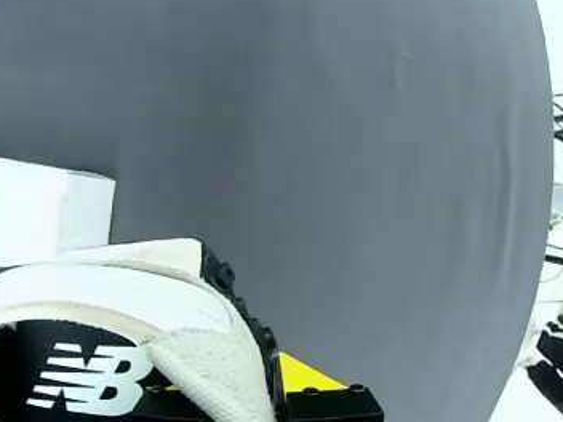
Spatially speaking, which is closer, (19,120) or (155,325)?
(155,325)

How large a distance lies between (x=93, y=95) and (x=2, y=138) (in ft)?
0.430

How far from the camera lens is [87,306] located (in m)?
0.076

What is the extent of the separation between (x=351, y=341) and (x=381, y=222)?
0.496 ft

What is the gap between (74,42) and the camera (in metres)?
0.308

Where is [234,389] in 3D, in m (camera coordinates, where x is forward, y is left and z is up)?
(0.074, 0.011, -0.043)

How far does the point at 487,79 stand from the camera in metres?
0.425

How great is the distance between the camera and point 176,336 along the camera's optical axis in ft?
0.256

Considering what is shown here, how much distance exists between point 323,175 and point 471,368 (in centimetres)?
40.0

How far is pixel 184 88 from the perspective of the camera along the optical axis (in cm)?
34.1

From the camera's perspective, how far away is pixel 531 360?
57.72 inches

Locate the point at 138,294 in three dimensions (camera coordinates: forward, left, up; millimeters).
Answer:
(85, 39, -23)

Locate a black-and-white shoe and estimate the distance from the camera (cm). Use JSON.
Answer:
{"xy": [67, 315], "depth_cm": 7.5}

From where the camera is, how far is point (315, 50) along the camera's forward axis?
36.8cm

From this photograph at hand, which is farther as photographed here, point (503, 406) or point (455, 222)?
point (503, 406)

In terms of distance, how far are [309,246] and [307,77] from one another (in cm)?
19.4

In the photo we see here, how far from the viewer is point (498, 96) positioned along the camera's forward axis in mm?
430

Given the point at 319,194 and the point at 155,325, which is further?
the point at 319,194
